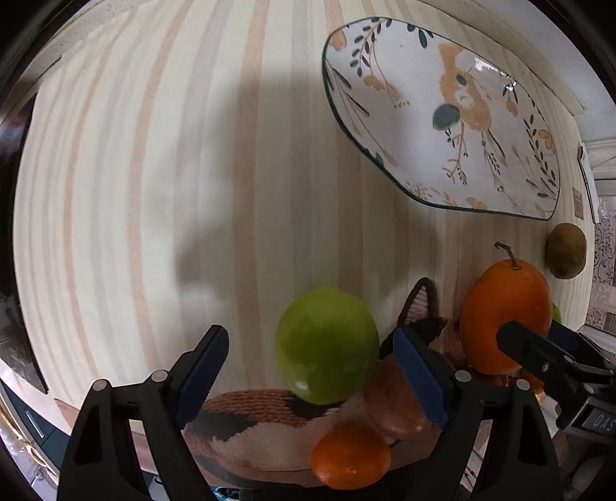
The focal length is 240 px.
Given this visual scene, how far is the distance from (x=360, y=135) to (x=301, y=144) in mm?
30

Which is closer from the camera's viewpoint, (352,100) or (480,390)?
(480,390)

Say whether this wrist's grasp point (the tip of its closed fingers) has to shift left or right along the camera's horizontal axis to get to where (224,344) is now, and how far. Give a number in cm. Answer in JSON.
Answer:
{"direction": "left", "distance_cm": 3.7}

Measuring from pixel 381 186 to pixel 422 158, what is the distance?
0.03 meters

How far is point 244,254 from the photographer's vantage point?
0.10m

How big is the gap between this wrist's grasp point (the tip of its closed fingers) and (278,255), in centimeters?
5.0

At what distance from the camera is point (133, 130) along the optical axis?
0.08m

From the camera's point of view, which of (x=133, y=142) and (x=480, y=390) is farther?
(x=133, y=142)

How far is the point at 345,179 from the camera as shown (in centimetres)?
10.1

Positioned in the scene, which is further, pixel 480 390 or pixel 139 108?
pixel 139 108

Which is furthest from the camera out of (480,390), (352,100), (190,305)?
(190,305)

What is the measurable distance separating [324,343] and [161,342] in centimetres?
8.1

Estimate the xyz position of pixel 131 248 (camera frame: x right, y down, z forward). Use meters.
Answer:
(-0.086, -0.007, 0.091)

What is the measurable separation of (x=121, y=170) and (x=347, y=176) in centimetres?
11.4

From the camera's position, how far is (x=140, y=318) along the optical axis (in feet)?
0.31

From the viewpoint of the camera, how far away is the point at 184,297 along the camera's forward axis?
96mm

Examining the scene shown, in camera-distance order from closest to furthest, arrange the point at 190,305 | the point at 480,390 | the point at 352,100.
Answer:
the point at 480,390 → the point at 352,100 → the point at 190,305

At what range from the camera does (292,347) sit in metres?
0.10

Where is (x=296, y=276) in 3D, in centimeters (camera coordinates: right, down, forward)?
(-0.6, 0.6, 10.2)

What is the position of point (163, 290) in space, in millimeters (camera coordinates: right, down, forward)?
(-68, 13, 95)

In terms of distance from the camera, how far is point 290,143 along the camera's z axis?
9.5 centimetres

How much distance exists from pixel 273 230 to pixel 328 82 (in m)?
0.06

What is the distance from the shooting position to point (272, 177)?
0.314 feet

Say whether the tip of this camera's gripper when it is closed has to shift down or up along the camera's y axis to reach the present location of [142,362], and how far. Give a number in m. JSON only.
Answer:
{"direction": "down", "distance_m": 0.020}

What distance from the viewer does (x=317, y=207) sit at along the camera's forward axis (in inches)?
3.92

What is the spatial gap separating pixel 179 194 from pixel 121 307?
0.07m

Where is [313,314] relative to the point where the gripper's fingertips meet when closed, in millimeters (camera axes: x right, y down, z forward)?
(2, -11, -27)
